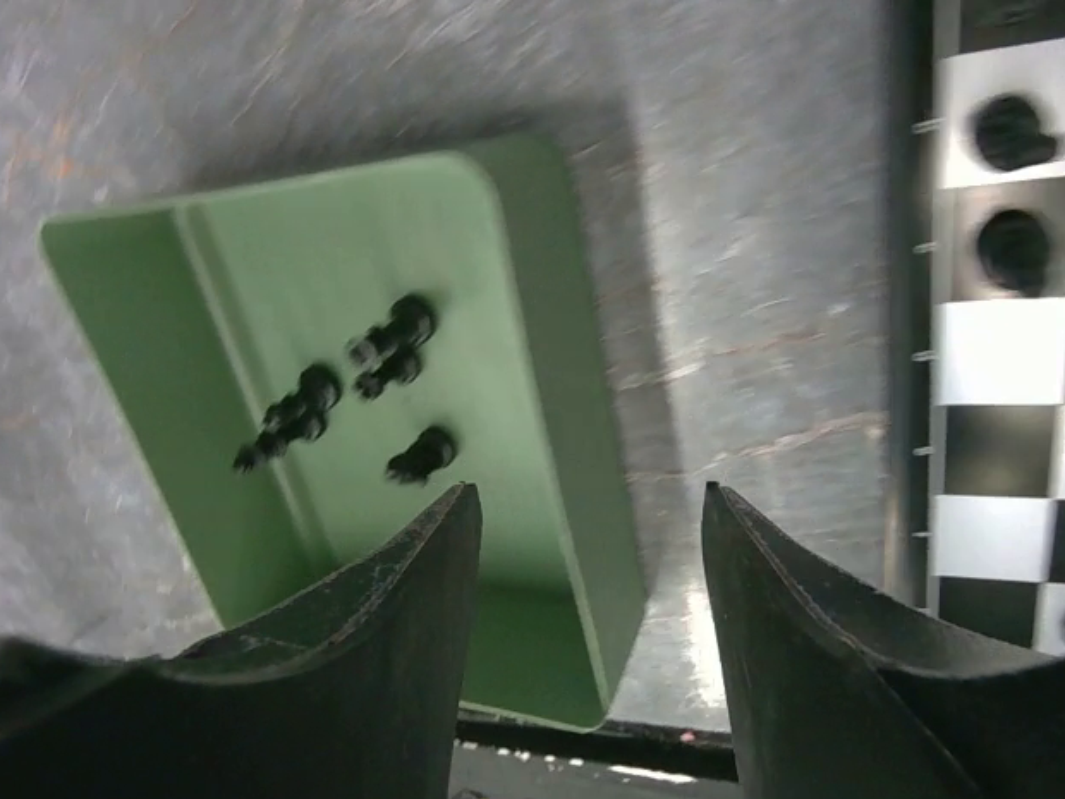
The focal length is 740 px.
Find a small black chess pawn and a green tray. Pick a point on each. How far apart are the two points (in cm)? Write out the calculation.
Small black chess pawn: at (1014, 145), depth: about 18.2 cm
Green tray: at (225, 284), depth: about 31.2 cm
Gap in the image plane: about 26.2 cm
Depth gap = 31.2 - 18.2 = 13.0 cm
Straight-line distance = sqrt(gap in the image plane^2 + depth gap^2) = sqrt(26.2^2 + 13.0^2) = 29.2 cm
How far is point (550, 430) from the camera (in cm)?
22.2
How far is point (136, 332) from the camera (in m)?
0.288
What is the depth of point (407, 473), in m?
0.291
